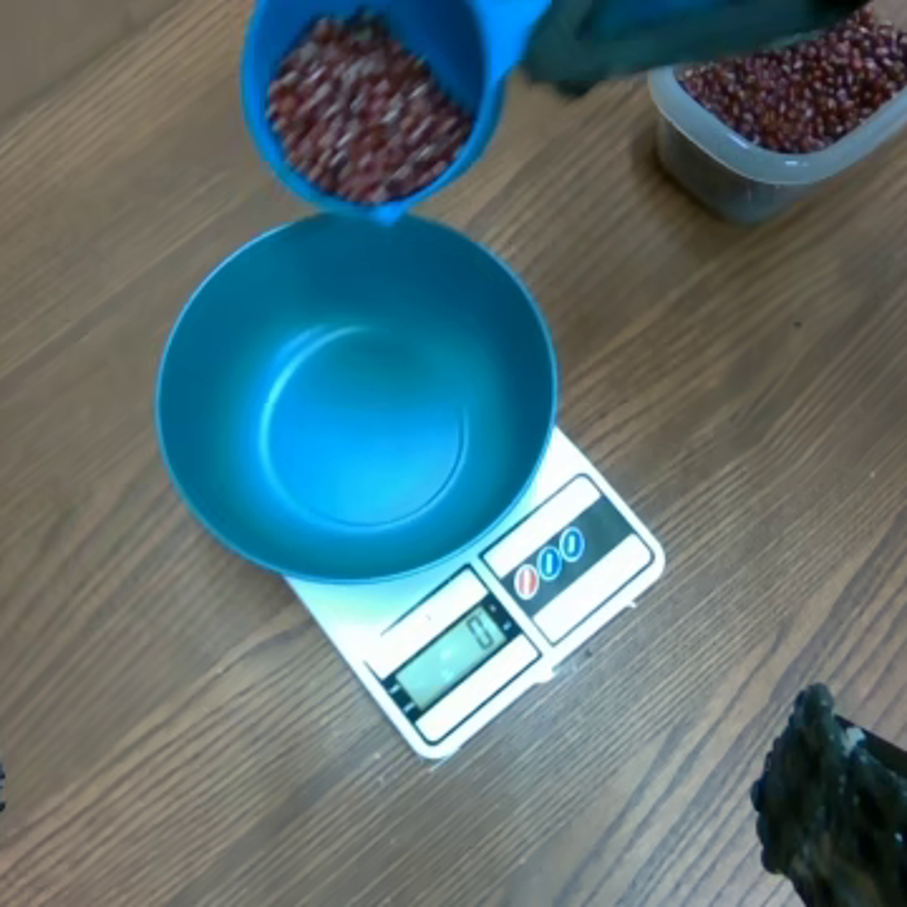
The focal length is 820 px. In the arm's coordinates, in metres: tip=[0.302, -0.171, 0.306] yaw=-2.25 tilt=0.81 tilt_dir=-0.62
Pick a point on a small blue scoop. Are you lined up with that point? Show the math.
Small blue scoop: pixel (467, 36)
Spot straight below the gripper: (428, 754)
Offset right in the image ≈ 0.017 m
Offset up in the image ≈ 0.212 m
Image right, in the arm's axes = (cos(yaw), sin(yaw)) = (cos(-2.25), sin(-2.25)) = (-0.628, -0.778)
Image up, in the arm's axes = (-sin(yaw), cos(yaw)) = (0.778, -0.628)
Move = offset right * image right + offset up * image up = 0.017 * (-0.628, -0.778) + 0.212 * (0.778, -0.628) = (0.154, -0.146) m
New position = tip + move = (0.302, -0.171) + (0.154, -0.146) = (0.456, -0.317) m
Distance to move = sqrt(0.154^2 + (-0.146)^2) = 0.212 m
Lined up (within 0.02 m)? 0.212 >= 0.02, so no
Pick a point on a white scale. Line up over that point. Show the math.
White scale: pixel (454, 633)
Spot straight below the gripper: (428, 754)
Offset right in the image ≈ 0.013 m
Offset up in the image ≈ 0.054 m
Image right, in the arm's axes = (cos(yaw), sin(yaw)) = (cos(-2.25), sin(-2.25)) = (-0.628, -0.778)
Image up, in the arm's axes = (-sin(yaw), cos(yaw)) = (0.778, -0.628)
Move = offset right * image right + offset up * image up = 0.013 * (-0.628, -0.778) + 0.054 * (0.778, -0.628) = (0.034, -0.044) m
New position = tip + move = (0.302, -0.171) + (0.034, -0.044) = (0.336, -0.215) m
Distance to move = sqrt(0.034^2 + (-0.044)^2) = 0.056 m
Lined up to begin with (within 0.02 m)? 0.056 >= 0.02, so no
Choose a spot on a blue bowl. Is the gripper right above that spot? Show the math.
Blue bowl: pixel (359, 386)
Spot straight below the gripper: (428, 754)
Offset right in the image ≈ -0.033 m
Offset up in the image ≈ 0.174 m
Image right, in the arm's axes = (cos(yaw), sin(yaw)) = (cos(-2.25), sin(-2.25)) = (-0.628, -0.778)
Image up, in the arm's axes = (-sin(yaw), cos(yaw)) = (0.778, -0.628)
Move = offset right * image right + offset up * image up = -0.033 * (-0.628, -0.778) + 0.174 * (0.778, -0.628) = (0.156, -0.084) m
New position = tip + move = (0.302, -0.171) + (0.156, -0.084) = (0.458, -0.255) m
Distance to move = sqrt(0.156^2 + (-0.084)^2) = 0.177 m
Lined up (within 0.02 m)? 0.177 >= 0.02, so no
